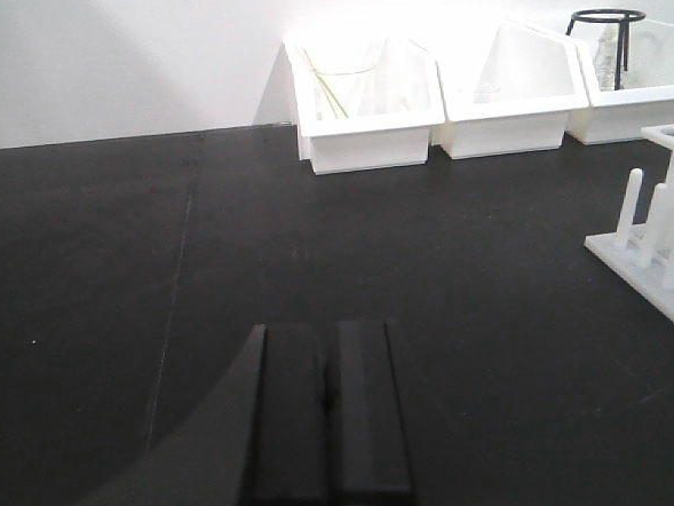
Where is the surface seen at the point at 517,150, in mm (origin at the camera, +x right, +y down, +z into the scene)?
(208, -118, 644)

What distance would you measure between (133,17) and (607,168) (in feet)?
1.95

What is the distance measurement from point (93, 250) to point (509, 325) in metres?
0.36

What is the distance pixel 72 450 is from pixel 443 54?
2.202 ft

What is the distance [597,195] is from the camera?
21.48 inches

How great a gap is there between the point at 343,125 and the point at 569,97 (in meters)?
0.25

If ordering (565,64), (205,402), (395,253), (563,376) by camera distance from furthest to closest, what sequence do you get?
(565,64) → (395,253) → (563,376) → (205,402)

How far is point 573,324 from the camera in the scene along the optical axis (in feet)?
1.26

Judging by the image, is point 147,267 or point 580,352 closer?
point 580,352

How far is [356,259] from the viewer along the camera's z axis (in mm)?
469

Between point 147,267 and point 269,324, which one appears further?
point 147,267

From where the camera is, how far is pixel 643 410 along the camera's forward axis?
0.32m

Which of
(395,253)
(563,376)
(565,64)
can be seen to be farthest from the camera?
(565,64)

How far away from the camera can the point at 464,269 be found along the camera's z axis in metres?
0.45

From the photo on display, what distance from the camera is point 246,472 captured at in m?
0.07

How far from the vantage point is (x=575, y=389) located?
0.34 m

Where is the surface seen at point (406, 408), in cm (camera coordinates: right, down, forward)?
(1.1, 2.4, 8.7)

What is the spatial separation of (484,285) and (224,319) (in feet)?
0.64

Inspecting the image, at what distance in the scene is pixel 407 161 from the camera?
630 millimetres

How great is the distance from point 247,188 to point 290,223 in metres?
0.10

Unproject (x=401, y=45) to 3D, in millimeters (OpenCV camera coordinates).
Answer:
(82, -267, 706)

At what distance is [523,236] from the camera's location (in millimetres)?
486

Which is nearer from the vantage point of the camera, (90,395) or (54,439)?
(54,439)
